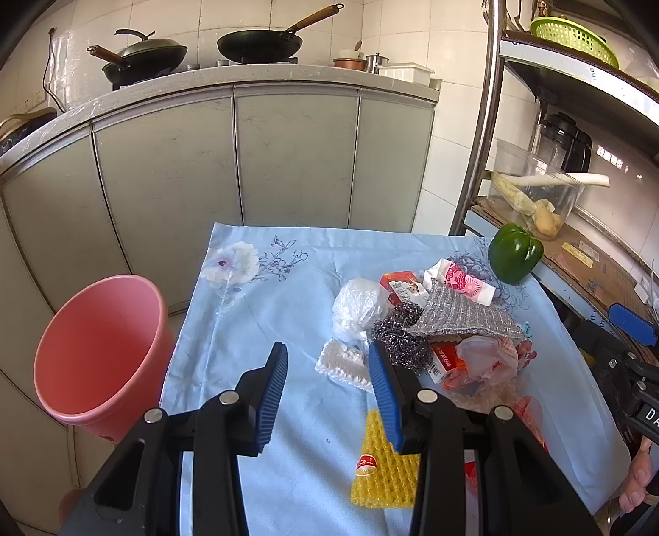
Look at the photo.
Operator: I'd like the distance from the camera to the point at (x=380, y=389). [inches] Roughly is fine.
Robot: 4 in
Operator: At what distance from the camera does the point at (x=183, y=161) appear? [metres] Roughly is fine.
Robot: 0.58 m
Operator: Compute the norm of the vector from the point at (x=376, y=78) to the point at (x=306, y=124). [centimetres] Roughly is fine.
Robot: 29 cm
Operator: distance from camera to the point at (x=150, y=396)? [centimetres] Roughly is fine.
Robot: 19 cm
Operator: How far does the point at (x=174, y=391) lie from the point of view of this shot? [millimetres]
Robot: 177 mm
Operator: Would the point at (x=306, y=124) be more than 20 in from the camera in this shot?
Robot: Yes
